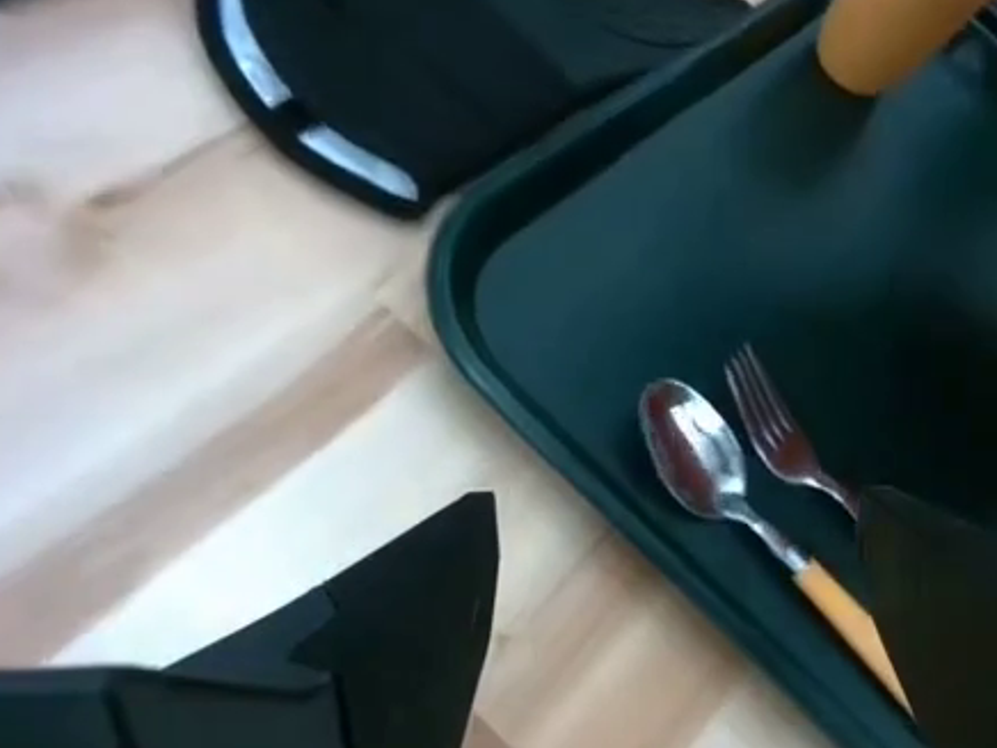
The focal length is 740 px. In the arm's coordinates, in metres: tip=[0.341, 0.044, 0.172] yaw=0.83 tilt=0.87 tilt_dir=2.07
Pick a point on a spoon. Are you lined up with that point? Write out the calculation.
Spoon: pixel (696, 447)
Going straight down, the gripper lands at: (459, 656)
Error right in the picture ≈ 0.082 m
Error up in the picture ≈ 0.079 m
Picture right, in the arm's axes = (cos(yaw), sin(yaw)) = (cos(0.83), sin(0.83)) = (0.675, 0.738)
Picture up, in the arm's axes = (-sin(yaw), cos(yaw)) = (-0.738, 0.675)
Move = error right × picture right + error up × picture up = 0.082 × (0.675, 0.738) + 0.079 × (-0.738, 0.675) = (-0.003, 0.114) m
Target = tip + move = (0.341, 0.044) + (-0.003, 0.114) = (0.338, 0.158) m
Length of the move = √((-0.003)² + 0.114²) = 0.114 m
Lined up (within 0.02 m)? 0.114 ≥ 0.02, so no
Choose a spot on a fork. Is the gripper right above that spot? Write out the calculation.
Fork: pixel (787, 447)
Going straight down, the gripper lands at: (459, 656)
Error right in the picture ≈ 0.134 m
Error up in the picture ≈ 0.091 m
Picture right, in the arm's axes = (cos(yaw), sin(yaw)) = (cos(0.83), sin(0.83)) = (0.675, 0.738)
Picture up, in the arm's axes = (-sin(yaw), cos(yaw)) = (-0.738, 0.675)
Move = error right × picture right + error up × picture up = 0.134 × (0.675, 0.738) + 0.091 × (-0.738, 0.675) = (0.023, 0.160) m
Target = tip + move = (0.341, 0.044) + (0.023, 0.160) = (0.364, 0.204) m
Length of the move = √(0.023² + 0.160²) = 0.162 m
Lined up (within 0.02 m)? 0.162 ≥ 0.02, so no
